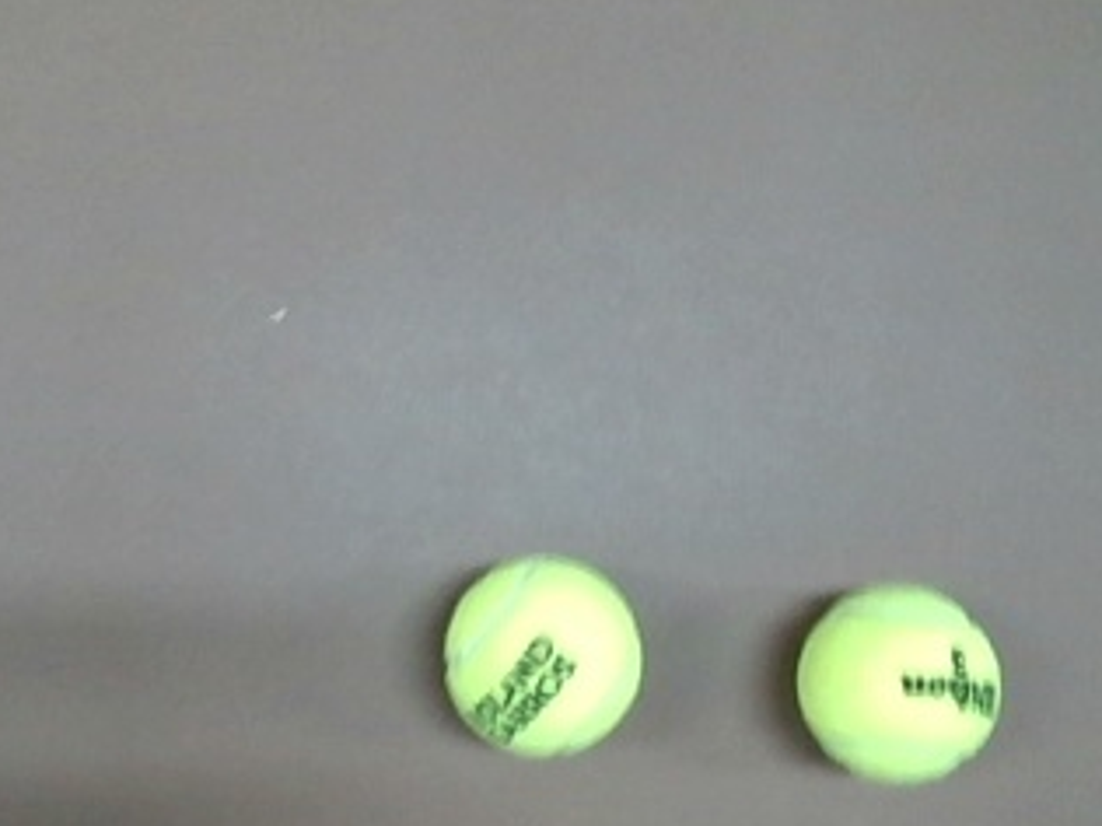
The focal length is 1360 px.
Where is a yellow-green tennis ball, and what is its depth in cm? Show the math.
Pixel: (897, 666)
Opposite edges: (799, 684), (998, 684)
Apparent size = 998 - 799 = 199 px
True size ~ 6.6 cm
Distance = focal length * true size / apparent size = 1360 * 6.6 / 199 = 45.1 cm
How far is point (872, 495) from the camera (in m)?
0.51
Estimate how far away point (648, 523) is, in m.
0.51
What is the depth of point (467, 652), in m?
0.46
